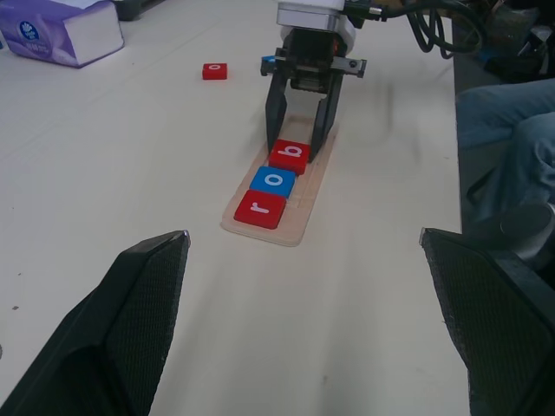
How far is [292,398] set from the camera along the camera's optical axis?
0.149m

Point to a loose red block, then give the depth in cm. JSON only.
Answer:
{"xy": [214, 72], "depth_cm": 36.9}

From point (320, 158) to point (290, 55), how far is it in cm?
8.4

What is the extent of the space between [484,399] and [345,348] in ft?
0.312

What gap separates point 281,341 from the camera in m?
0.166

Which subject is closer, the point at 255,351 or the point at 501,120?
the point at 255,351

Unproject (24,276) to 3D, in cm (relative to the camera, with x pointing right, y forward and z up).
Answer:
(-14.0, 18.8, -3.6)

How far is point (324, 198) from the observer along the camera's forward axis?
242mm

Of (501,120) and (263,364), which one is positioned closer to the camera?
(263,364)

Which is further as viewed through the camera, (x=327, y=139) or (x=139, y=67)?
(x=139, y=67)

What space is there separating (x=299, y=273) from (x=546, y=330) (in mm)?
143

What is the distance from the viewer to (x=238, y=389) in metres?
0.150

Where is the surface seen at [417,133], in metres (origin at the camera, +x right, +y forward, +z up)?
(0.128, 0.307, 0.070)

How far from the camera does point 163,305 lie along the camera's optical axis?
8.3 cm

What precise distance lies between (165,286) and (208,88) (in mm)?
315

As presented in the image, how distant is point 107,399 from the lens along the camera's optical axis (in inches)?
2.46

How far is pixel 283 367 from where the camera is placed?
0.158 m

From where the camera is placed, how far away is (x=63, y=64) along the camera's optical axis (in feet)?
1.279
